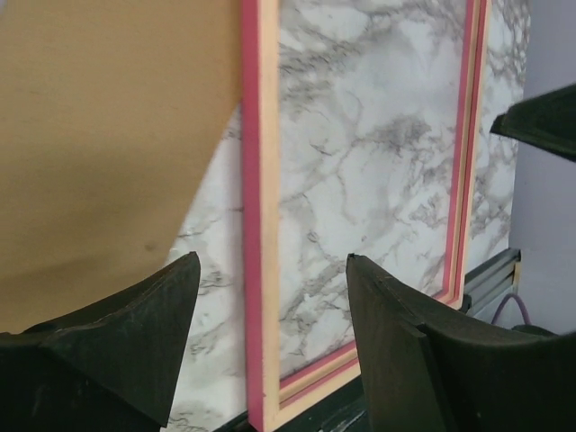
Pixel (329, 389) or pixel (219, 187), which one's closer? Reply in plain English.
Should be pixel (219, 187).

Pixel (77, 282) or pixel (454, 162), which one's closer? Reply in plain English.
Should be pixel (77, 282).

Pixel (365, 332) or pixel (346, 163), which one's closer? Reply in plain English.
Should be pixel (365, 332).

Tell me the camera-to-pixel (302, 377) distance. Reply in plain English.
Depth: 295 mm.

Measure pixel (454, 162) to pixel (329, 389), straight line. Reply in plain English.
My estimate is 306 mm.

